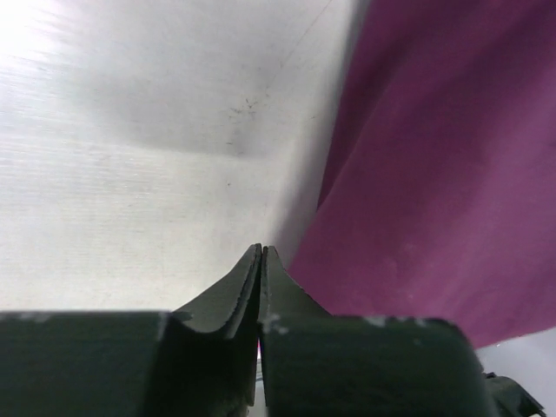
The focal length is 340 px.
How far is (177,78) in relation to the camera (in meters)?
0.138

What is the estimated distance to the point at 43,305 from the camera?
20.9 centimetres

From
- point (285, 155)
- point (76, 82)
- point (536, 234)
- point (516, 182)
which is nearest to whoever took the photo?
point (76, 82)

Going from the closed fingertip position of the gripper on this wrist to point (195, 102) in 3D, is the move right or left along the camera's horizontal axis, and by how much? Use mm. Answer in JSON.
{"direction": "left", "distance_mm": 30}

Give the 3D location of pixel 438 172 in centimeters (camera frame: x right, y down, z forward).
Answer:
(9.0, -2.2, 18.8)

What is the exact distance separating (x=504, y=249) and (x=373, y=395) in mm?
274

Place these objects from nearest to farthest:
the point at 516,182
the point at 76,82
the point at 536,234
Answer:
the point at 76,82 → the point at 516,182 → the point at 536,234

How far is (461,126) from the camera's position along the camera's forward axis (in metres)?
0.174

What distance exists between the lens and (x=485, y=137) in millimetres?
176

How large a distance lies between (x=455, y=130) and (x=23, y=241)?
22.8cm

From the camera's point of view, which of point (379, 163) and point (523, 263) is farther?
point (523, 263)

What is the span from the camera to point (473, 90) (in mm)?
164

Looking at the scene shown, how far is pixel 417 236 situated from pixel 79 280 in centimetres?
20.6

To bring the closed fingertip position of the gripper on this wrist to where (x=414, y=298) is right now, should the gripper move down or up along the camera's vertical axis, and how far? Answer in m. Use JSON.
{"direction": "down", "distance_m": 0.043}

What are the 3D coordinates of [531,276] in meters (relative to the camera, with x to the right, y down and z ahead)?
(0.203, 0.051, 0.269)

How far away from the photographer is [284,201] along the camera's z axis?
21.1 centimetres

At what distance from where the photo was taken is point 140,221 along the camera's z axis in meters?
0.186

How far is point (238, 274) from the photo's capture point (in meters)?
0.106

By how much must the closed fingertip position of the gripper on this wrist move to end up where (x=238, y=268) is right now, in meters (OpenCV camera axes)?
(-0.007, 0.001, -0.036)

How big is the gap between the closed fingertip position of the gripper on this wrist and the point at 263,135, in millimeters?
60

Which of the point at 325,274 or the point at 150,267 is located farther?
the point at 325,274

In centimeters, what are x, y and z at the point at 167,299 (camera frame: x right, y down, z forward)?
(-7.8, 6.2, 24.5)

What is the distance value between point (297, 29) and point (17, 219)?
155 mm

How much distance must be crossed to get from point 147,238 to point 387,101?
0.490 feet

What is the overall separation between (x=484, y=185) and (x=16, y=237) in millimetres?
251

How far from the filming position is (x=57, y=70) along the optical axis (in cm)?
12.3

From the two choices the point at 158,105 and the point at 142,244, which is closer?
the point at 158,105
